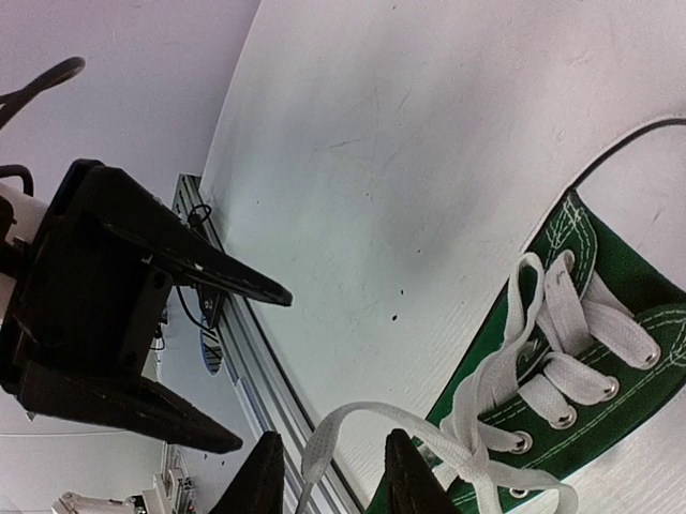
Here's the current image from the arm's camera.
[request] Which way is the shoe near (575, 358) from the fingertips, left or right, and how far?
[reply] 2.8 in to the right.
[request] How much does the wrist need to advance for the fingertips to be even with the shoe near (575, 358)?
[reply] Around 0.4 in.
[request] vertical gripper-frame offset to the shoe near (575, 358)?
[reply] 0.7 in up.
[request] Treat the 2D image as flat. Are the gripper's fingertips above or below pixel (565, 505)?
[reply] Above.
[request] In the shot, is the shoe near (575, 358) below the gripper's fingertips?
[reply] No.
